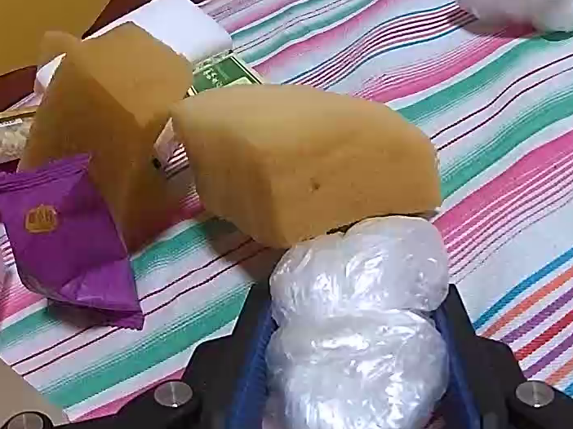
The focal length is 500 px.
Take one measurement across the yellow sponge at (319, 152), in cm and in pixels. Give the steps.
True span ≈ 7.3 cm
Edge pixels: (194, 182), (420, 129)
Span in the image = √((420 - 194)² + (182 - 129)²) = 232 px
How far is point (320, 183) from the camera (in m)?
0.131
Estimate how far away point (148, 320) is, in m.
0.157
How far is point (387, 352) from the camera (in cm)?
9.5
